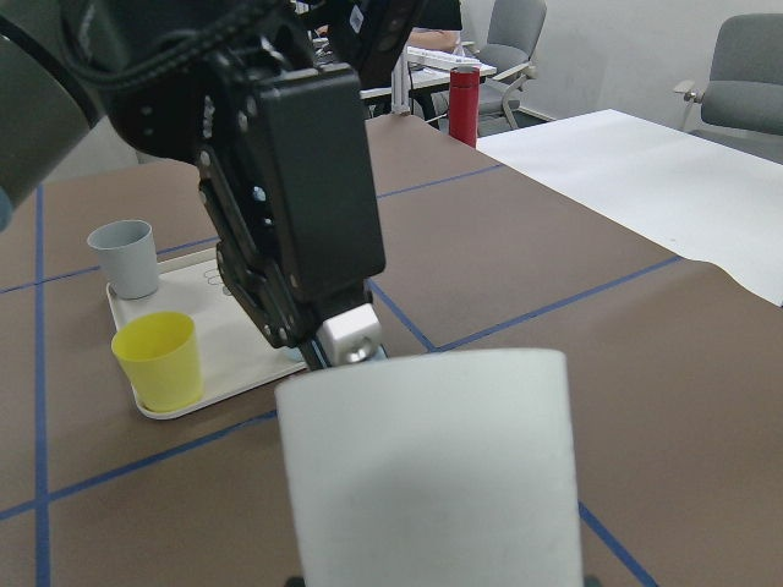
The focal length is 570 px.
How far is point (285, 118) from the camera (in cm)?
16.0
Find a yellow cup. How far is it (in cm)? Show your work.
Position in the image: (155, 349)
Opposite edges: (149, 314), (164, 411)
Span in pixels = √((164 − 149)² + (411 − 314)²) = 98 px
True span ≈ 9.7 cm
Distance = focal length × true span ÷ span in pixels = 570 × 9.7 ÷ 98 = 56.4 cm
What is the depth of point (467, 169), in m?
1.068
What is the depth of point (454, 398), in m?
0.114
